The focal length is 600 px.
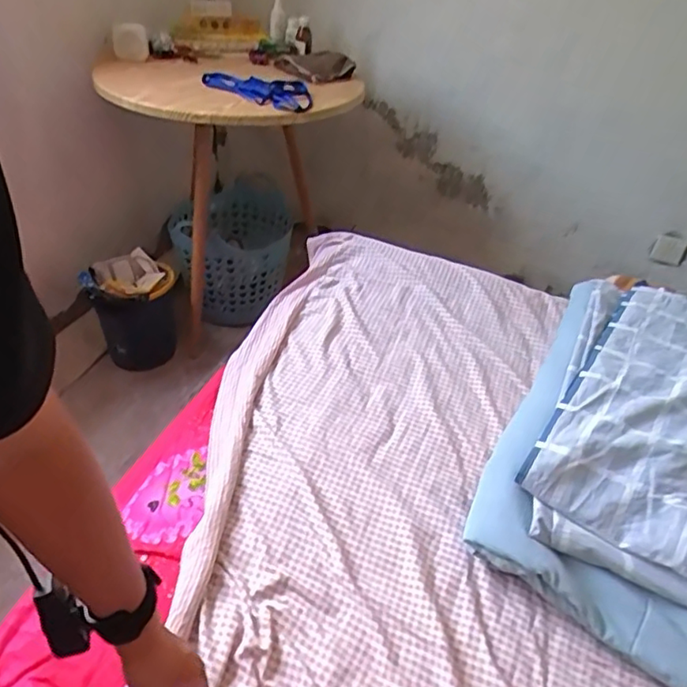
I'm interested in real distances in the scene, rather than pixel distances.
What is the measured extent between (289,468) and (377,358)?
0.283 meters

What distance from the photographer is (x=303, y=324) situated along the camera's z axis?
1168 mm

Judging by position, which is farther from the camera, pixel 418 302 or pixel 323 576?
pixel 418 302

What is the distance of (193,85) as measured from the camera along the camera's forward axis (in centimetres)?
138.7

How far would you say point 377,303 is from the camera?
118.9 centimetres

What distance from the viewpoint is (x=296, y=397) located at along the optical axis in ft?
3.253

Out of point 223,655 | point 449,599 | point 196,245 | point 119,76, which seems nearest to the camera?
point 223,655

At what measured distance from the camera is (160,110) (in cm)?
124.1

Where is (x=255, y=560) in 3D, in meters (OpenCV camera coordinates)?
(-0.113, 0.278, 0.765)

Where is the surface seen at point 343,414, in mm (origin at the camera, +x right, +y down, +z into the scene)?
(1, 115, 960)

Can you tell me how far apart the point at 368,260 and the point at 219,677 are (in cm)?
85.9

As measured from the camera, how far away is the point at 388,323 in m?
1.154

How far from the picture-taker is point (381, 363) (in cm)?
105.2

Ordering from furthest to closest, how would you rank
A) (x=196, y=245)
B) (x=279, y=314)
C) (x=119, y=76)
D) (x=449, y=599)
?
(x=196, y=245) > (x=119, y=76) > (x=279, y=314) > (x=449, y=599)

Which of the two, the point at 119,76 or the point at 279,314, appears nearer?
the point at 279,314

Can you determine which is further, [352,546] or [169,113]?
[169,113]

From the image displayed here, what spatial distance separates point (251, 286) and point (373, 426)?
89.4cm

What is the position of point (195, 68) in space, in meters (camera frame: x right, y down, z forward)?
(-0.364, -0.676, 1.468)

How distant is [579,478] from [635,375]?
0.200 meters

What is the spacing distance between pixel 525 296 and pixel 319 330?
0.428 m

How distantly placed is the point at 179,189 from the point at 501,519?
133.6cm

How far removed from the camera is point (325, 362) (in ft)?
3.434

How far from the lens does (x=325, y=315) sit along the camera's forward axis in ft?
3.874
